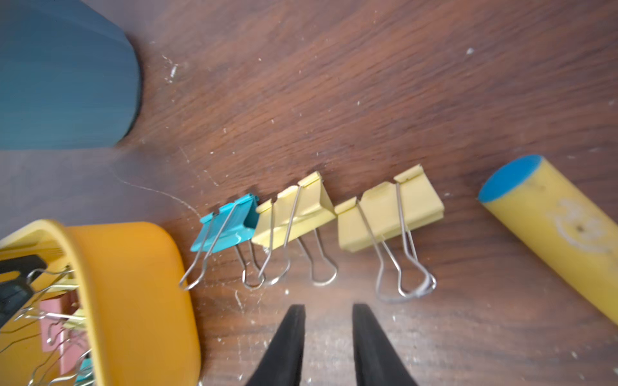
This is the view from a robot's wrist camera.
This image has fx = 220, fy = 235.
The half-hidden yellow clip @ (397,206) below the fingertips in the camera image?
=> Nope.
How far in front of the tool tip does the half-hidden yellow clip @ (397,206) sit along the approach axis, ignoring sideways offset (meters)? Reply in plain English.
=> Looking down the gripper's axis, the fingertips are behind the half-hidden yellow clip @ (397,206) by 0.027 m.
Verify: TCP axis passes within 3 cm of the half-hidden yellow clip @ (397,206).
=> Nope
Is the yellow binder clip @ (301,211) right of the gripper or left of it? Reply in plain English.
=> The yellow binder clip @ (301,211) lies to the gripper's left.
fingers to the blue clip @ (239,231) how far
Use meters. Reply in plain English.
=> The blue clip @ (239,231) is located 0.072 m from the end effector's fingertips.
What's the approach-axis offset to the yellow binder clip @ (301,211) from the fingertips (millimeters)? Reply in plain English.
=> Looking down the gripper's axis, the fingertips are behind the yellow binder clip @ (301,211) by 44 mm.
